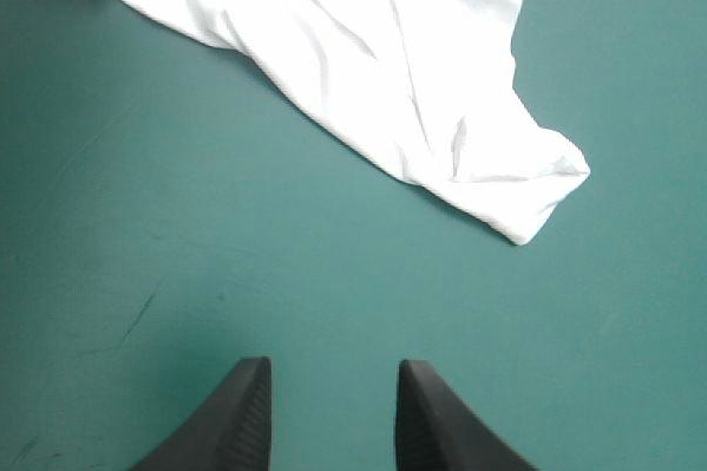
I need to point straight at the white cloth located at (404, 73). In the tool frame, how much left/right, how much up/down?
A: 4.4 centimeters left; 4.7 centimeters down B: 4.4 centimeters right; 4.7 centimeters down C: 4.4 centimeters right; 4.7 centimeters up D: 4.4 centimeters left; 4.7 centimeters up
C: 4.4 centimeters right; 4.7 centimeters up
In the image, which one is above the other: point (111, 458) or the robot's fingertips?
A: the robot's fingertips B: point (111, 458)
A: the robot's fingertips
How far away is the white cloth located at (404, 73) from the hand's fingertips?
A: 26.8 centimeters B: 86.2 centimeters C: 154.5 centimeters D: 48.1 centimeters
A: 26.8 centimeters
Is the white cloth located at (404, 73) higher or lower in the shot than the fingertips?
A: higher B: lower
A: higher
